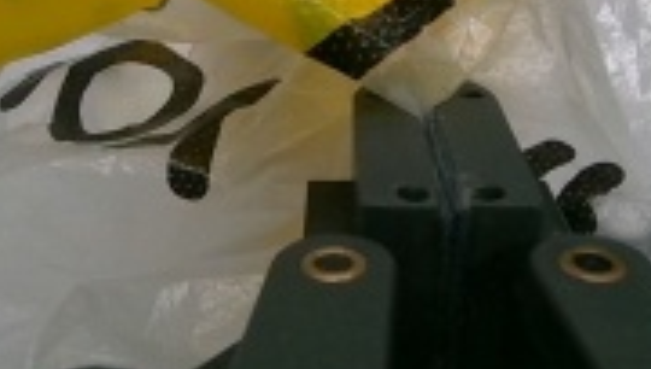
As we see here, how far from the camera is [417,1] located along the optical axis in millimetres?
109

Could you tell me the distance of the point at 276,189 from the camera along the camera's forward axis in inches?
5.28

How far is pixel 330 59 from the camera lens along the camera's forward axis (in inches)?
4.14

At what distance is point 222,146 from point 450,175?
2.50 inches

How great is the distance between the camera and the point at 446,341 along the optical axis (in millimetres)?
87

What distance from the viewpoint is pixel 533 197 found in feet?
0.270

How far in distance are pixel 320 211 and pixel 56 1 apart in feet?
0.186

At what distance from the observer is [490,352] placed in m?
0.086

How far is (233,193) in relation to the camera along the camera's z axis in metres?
0.141

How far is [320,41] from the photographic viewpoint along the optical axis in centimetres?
10.2

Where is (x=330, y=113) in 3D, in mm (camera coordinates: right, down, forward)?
(1, -11, 125)

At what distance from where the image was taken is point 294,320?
0.224 feet

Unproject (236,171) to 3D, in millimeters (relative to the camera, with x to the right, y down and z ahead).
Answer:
(-16, -3, 141)

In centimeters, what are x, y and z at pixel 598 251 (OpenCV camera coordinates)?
(2.6, 0.6, 7.6)

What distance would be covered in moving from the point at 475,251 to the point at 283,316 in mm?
24

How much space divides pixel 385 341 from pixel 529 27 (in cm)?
7.9
